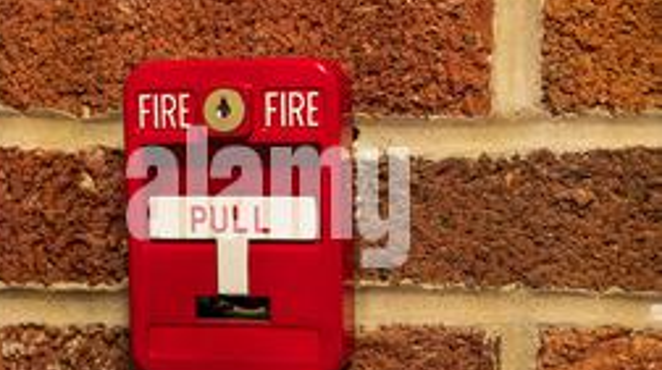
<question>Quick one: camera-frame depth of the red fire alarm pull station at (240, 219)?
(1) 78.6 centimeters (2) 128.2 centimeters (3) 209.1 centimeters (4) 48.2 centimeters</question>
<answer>1</answer>
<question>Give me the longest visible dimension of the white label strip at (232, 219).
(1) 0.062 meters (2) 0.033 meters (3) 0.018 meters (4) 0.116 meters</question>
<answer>1</answer>
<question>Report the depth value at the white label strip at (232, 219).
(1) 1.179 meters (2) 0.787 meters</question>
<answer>2</answer>
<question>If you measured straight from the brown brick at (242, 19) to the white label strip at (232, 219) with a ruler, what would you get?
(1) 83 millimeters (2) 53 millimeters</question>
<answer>1</answer>
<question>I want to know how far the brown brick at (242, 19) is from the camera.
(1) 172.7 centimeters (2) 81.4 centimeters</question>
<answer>2</answer>
